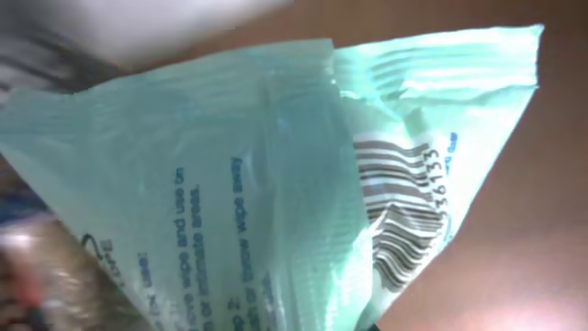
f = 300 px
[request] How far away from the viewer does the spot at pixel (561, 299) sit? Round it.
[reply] Depth: 31 centimeters.
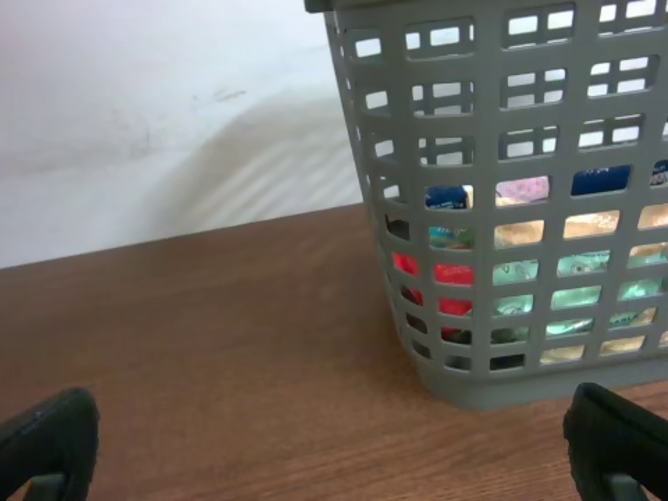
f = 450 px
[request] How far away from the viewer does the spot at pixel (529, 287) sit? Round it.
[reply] Depth: 24 centimeters.
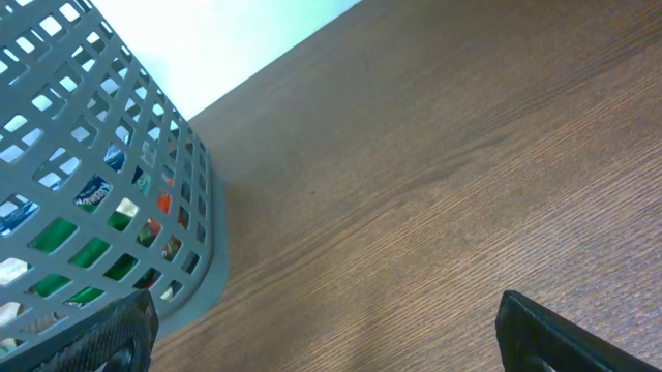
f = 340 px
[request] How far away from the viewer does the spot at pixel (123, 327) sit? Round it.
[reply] Depth: 8 centimeters.
